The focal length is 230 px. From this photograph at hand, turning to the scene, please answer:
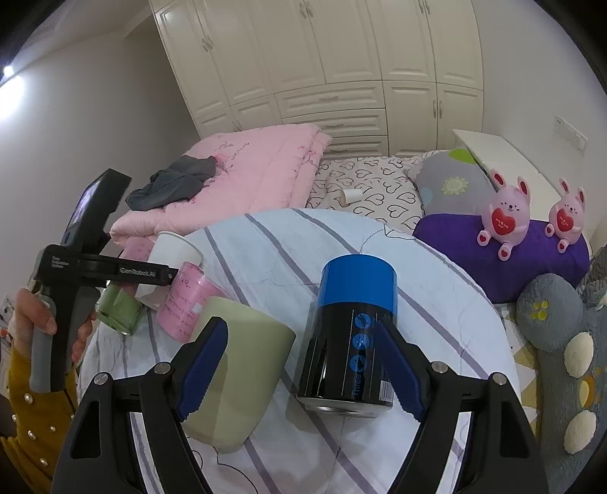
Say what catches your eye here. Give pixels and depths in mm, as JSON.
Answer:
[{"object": "pale green cup", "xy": [239, 372], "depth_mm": 135}, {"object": "blue lid", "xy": [358, 282], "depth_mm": 161}]

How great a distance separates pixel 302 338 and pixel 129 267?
0.167 metres

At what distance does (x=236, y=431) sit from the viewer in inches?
4.85

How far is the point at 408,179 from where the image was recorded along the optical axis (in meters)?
1.066

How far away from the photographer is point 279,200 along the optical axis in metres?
0.808

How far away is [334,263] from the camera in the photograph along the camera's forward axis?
0.184 meters

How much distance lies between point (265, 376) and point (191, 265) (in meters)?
0.128

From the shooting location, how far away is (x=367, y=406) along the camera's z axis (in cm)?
11.1

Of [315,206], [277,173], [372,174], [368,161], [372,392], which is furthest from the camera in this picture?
[368,161]

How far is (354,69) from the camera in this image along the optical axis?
47.20 inches

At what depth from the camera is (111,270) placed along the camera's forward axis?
0.143 meters

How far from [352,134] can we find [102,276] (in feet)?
6.110

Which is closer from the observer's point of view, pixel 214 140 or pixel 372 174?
pixel 372 174

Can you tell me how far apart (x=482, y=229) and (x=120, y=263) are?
0.609 meters

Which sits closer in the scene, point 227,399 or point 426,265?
point 227,399

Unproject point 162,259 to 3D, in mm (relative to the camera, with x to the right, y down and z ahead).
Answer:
(-162, -1, 243)

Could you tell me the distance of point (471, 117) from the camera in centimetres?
116.1

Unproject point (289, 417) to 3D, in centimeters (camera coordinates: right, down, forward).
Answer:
(-0.8, 12.7, 16.0)
